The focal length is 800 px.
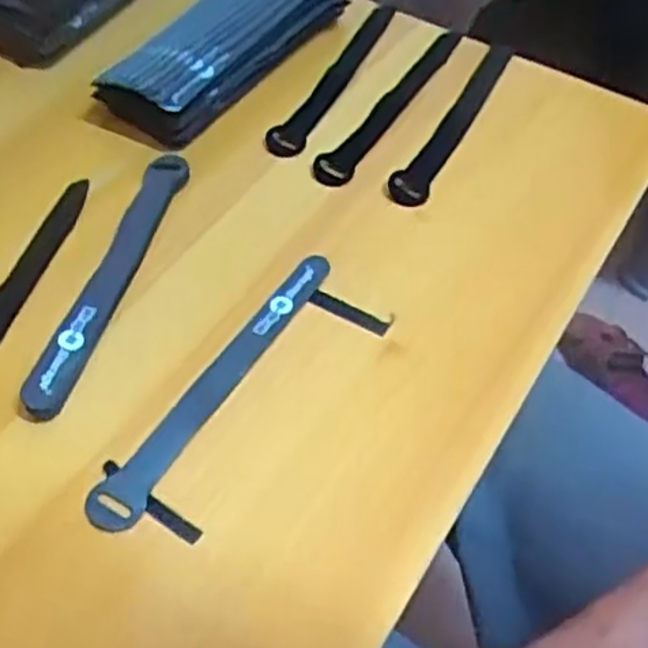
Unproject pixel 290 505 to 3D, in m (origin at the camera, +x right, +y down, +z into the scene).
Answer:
(-0.016, 0.088, 0.387)

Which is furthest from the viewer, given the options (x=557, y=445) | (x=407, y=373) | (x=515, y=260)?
(x=557, y=445)

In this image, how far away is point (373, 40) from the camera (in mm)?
607

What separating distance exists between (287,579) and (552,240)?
10.84 inches

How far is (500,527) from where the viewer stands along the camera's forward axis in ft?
1.847

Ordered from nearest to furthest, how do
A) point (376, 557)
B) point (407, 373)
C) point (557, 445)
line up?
point (376, 557), point (407, 373), point (557, 445)

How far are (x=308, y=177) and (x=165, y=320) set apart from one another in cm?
14.1

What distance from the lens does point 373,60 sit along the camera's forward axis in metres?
0.598

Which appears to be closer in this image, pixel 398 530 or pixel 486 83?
pixel 398 530

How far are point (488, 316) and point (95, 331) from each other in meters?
0.222

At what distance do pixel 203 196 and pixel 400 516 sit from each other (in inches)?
10.23

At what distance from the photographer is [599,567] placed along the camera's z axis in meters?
0.565

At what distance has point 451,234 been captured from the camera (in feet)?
1.653

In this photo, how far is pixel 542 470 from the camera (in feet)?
1.869

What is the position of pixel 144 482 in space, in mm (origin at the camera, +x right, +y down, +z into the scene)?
(-88, 78, 388)

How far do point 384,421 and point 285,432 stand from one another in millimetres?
53

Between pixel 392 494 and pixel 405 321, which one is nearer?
pixel 392 494

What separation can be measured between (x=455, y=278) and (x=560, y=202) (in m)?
0.102

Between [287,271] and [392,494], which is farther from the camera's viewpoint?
[287,271]

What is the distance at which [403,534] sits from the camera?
38.5 cm

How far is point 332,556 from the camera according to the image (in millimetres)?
373

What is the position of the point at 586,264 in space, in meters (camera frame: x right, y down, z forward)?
(0.162, -0.037, 0.505)

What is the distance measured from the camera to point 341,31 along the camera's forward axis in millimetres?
616
